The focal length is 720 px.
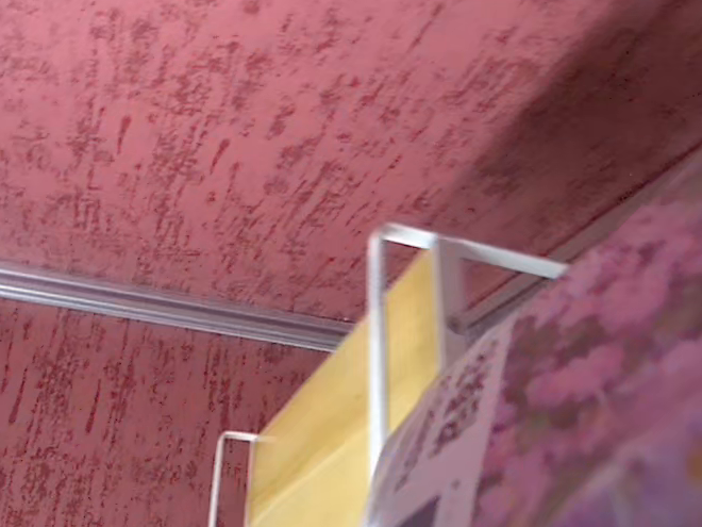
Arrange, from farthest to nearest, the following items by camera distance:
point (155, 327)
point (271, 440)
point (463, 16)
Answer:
point (155, 327) > point (463, 16) > point (271, 440)

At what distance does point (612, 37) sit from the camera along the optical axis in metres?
0.521

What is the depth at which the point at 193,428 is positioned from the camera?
0.946m

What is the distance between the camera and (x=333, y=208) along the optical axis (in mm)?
757

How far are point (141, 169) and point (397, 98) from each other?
0.269 meters

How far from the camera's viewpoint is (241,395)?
3.232ft

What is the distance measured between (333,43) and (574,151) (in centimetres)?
25.6

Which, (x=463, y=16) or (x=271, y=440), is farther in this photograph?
(x=463, y=16)

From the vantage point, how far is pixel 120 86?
585 mm

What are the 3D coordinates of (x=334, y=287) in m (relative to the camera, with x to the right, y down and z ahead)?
(-0.021, 0.027, 0.941)

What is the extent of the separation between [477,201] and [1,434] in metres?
0.608

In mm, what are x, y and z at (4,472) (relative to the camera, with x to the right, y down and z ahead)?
(-400, 222, 854)

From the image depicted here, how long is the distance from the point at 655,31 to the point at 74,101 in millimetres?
466

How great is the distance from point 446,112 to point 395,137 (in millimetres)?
56

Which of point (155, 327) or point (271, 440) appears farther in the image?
point (155, 327)

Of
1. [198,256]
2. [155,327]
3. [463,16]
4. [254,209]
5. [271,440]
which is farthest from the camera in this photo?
[155,327]

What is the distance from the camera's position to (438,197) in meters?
0.727

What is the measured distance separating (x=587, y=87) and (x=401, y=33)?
165 mm

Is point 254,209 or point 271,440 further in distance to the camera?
point 254,209

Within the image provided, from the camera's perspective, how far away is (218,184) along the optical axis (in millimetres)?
716

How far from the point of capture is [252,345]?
3.331 feet

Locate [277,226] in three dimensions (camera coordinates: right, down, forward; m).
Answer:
(-0.081, -0.041, 0.793)

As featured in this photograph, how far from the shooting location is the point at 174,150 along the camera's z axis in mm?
665
